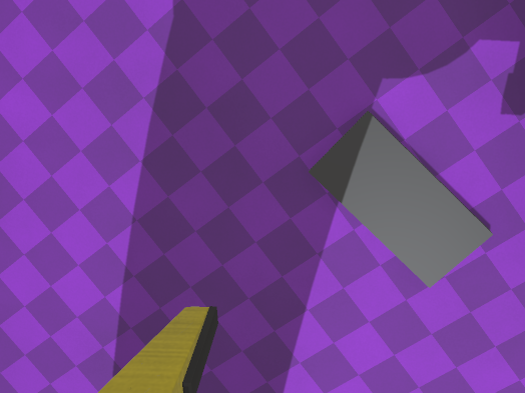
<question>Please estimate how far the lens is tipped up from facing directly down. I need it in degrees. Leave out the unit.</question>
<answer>19</answer>
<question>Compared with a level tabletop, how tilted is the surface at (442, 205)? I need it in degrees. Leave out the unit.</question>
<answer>0</answer>
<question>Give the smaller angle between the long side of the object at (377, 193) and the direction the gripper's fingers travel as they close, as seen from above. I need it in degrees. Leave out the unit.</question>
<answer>43</answer>
